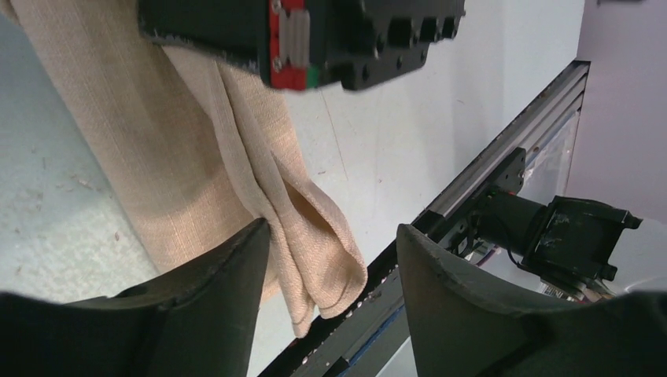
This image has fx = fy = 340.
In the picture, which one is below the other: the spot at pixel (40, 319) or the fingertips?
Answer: the spot at pixel (40, 319)
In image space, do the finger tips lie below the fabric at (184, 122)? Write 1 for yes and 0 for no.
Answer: 1
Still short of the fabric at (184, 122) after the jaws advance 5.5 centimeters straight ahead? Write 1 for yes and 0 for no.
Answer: 0
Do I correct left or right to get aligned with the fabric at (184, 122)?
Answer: left
